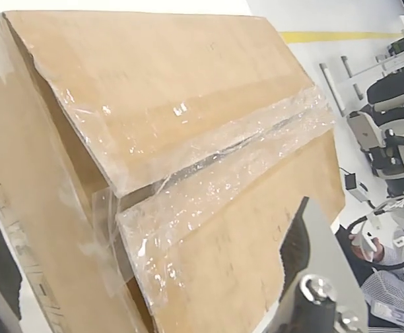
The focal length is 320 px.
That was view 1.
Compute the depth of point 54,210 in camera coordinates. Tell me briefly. Looks like 17.5 cm.
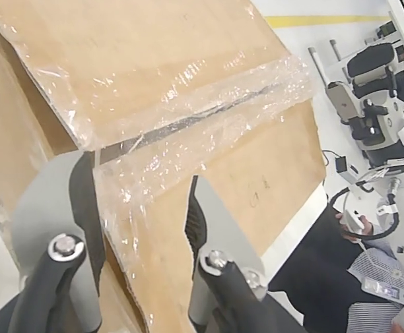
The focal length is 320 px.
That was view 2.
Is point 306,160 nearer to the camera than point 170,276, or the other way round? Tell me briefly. point 170,276
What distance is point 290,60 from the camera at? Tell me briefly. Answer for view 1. Roughly 36.4 cm.
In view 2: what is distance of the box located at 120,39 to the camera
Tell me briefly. Close to 19.9 cm.
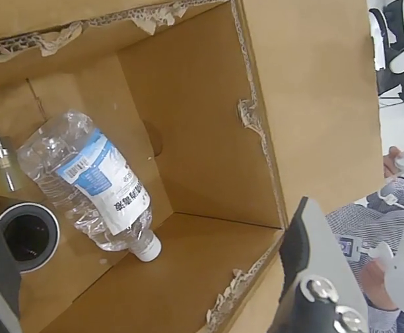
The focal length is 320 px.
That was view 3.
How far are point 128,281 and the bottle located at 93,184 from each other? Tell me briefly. Best guess: 12.2 cm.
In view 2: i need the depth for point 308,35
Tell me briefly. 316.6 cm.
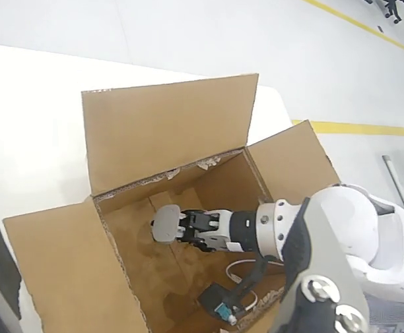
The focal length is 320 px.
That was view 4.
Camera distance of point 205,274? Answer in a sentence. It's roughly 56.6 cm from the lens.
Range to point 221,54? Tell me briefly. Maybe 217.3 cm.
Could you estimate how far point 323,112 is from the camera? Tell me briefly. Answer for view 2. Close to 282.7 cm.
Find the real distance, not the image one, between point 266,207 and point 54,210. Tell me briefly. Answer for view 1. roughly 15.6 cm
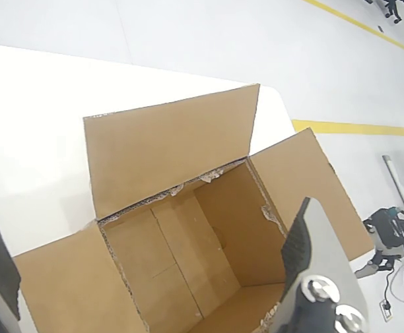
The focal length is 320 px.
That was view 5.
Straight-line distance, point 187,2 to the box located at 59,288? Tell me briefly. ~223.9 cm
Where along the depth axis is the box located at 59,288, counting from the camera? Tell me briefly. Approximately 29.0 cm.
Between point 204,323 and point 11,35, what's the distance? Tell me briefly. Roughly 134.9 cm.
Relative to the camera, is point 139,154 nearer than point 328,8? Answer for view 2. yes
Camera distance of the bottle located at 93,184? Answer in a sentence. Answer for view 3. It's roughly 26.3 cm from the lens.
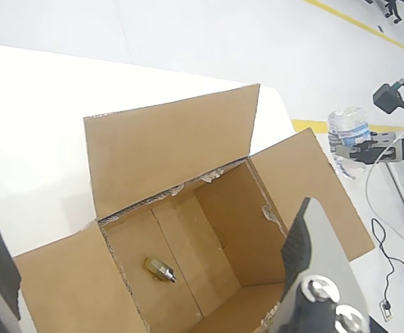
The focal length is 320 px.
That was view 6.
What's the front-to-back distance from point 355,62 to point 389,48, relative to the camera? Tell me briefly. 127.4 cm farther.
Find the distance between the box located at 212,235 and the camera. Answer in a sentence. The camera is 63.3 cm from the box located at 212,235.
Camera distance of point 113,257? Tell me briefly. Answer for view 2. Approximately 15.9 cm.
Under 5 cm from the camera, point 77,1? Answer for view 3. no
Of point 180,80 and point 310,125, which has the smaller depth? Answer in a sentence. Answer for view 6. Point 180,80 is nearer.
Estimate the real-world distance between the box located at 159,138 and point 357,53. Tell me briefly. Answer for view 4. Looks like 422.7 cm.
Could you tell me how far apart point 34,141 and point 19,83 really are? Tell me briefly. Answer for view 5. roughly 11.5 cm
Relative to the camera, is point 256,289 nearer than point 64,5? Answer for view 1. yes
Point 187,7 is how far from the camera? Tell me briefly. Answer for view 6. About 214.2 cm.
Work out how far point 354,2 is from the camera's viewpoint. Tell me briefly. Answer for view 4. Close to 484.1 cm.
